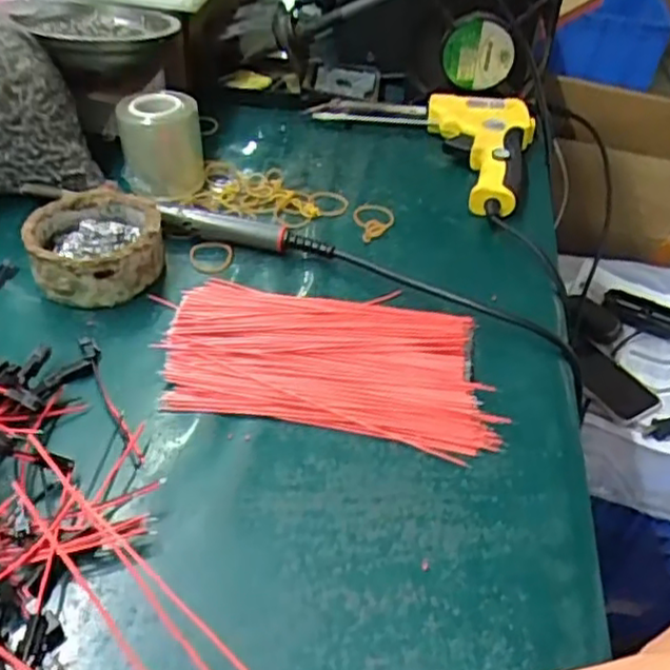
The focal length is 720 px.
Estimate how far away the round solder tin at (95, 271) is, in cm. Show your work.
Opposite edges: (22, 244), (164, 244)
Actual span: about 9.2 cm
Apparent span = 164 - 22 = 142 px
Depth = focal length * actual span / apparent span = 720 * 9.2 / 142 = 46.6 cm
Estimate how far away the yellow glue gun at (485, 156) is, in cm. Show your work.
Opposite edges: (481, 97), (481, 216)
Actual span: about 9.8 cm
Apparent span = 216 - 97 = 119 px
Depth = focal length * actual span / apparent span = 720 * 9.8 / 119 = 59.3 cm
